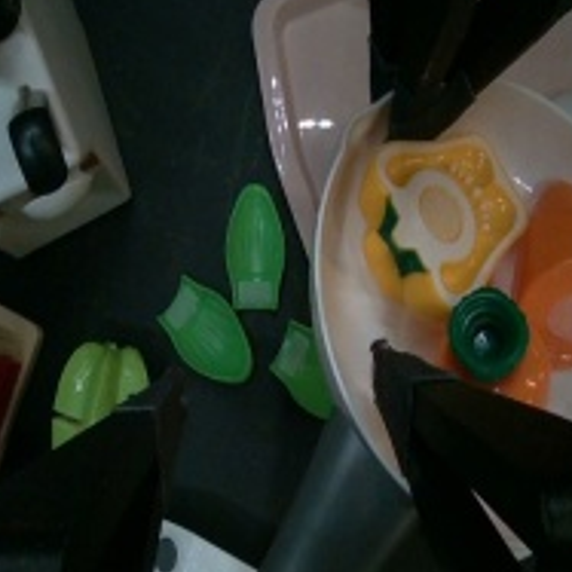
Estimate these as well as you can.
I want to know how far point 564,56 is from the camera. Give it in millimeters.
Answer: Close to 317 mm.
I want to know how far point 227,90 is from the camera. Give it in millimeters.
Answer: Close to 303 mm.
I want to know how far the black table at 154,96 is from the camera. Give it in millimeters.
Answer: Close to 300 mm.
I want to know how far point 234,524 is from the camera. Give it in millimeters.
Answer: Close to 266 mm.
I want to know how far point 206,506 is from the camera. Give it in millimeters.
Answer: Close to 266 mm.
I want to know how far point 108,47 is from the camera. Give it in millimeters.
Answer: Close to 302 mm.
